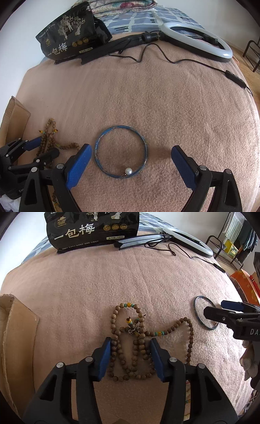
z offset the point at <45, 76> from the point at <79, 104>: 98 mm
the point at <130, 74> depth value: 186 mm
sensor-to-point at <78, 133> distance: 146 mm
shallower of the point at <105, 148> and the point at <69, 95>: The point at <105, 148>
measured distance the point at <69, 95> to the point at <79, 104>: 43 mm
